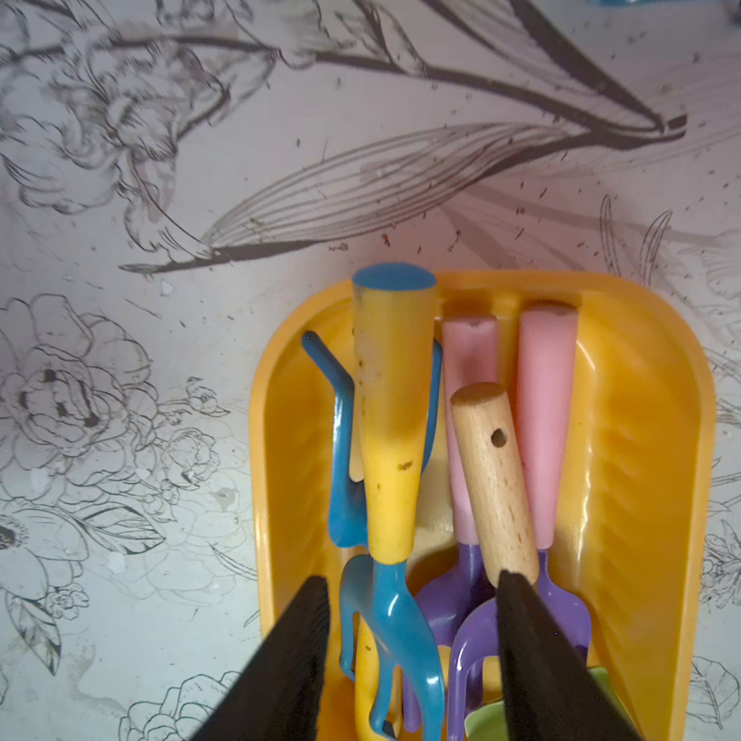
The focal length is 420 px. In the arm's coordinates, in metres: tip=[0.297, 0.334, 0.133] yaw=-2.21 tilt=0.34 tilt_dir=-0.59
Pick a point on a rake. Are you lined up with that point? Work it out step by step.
Rake: at (392, 423)
Spot straight below the gripper: (420, 501)
Error right in the image ≈ -0.009 m
Error up in the image ≈ 0.028 m
Image right, in the arm's axes = (cos(yaw), sin(yaw)) = (cos(-2.21), sin(-2.21)) = (-0.597, -0.803)
Image up, in the arm's axes = (-sin(yaw), cos(yaw)) = (0.803, -0.597)
Move = error right × image right + error up × image up = -0.009 × (-0.597, -0.803) + 0.028 × (0.803, -0.597) = (0.028, -0.009) m
Goal = tip + move = (0.297, 0.334) + (0.028, -0.009) = (0.325, 0.325) m
Length of the move = √(0.028² + (-0.009)²) = 0.029 m
Lined up (within 0.02 m)? 0.029 ≥ 0.02, so no
